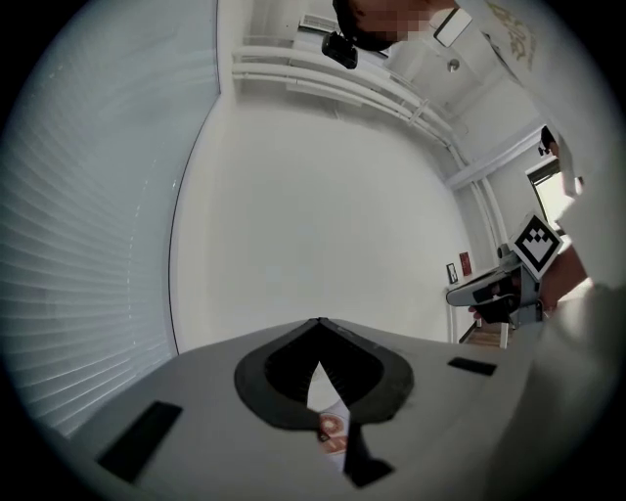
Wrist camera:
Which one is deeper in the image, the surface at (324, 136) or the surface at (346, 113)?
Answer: The surface at (346, 113)
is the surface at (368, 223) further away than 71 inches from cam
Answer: Nope
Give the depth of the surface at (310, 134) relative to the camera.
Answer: 41.2 inches
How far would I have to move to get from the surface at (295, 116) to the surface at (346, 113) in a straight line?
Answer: 25.6 inches
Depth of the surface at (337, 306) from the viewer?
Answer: 31.6 inches
